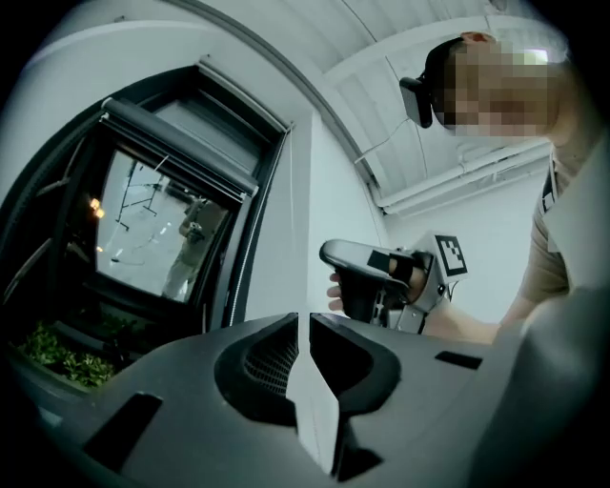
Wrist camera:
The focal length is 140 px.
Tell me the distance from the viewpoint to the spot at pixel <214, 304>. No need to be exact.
Roughly 341 mm

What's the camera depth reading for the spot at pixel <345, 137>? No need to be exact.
Roughly 1196 mm

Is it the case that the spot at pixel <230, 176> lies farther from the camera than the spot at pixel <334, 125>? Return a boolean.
False

